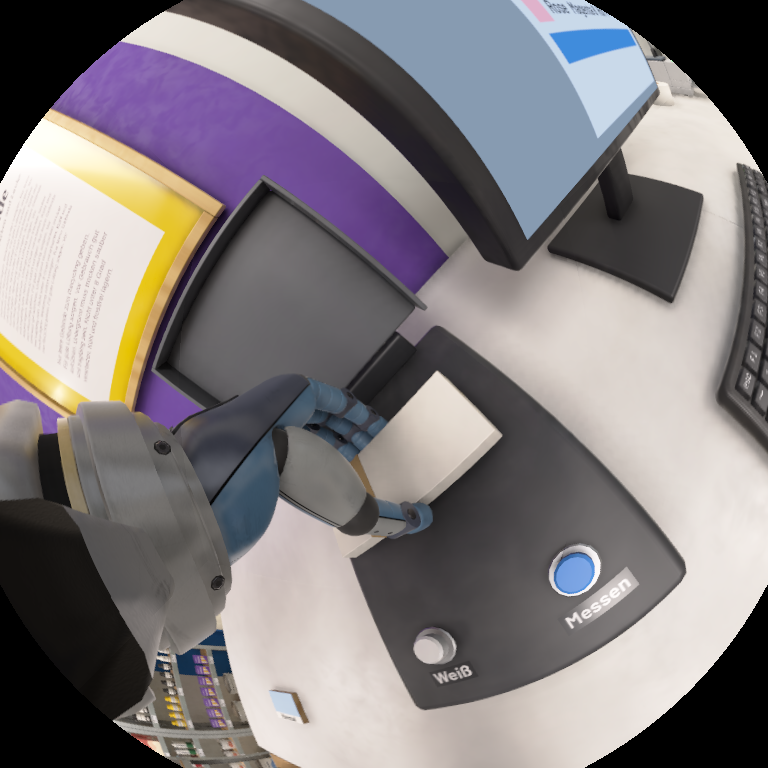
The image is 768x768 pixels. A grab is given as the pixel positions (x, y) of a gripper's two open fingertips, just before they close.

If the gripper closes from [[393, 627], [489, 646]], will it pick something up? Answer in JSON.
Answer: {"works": true}

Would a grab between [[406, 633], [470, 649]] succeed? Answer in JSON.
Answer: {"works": true}

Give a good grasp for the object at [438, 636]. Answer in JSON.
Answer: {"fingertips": [[415, 617], [457, 671]]}

